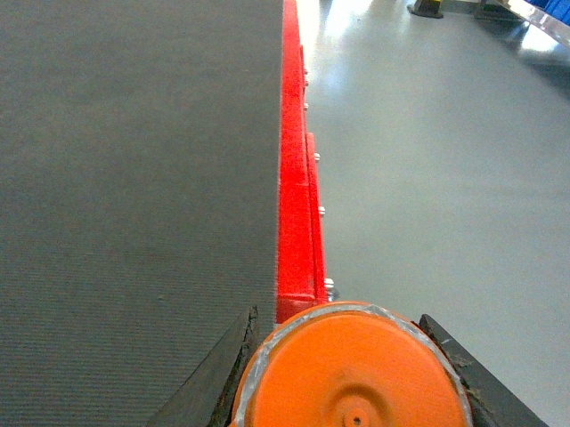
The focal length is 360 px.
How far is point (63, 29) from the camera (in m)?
0.57
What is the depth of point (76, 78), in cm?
46.6
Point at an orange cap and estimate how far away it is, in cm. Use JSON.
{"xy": [352, 378], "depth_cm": 6.5}
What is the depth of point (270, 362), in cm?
6.8
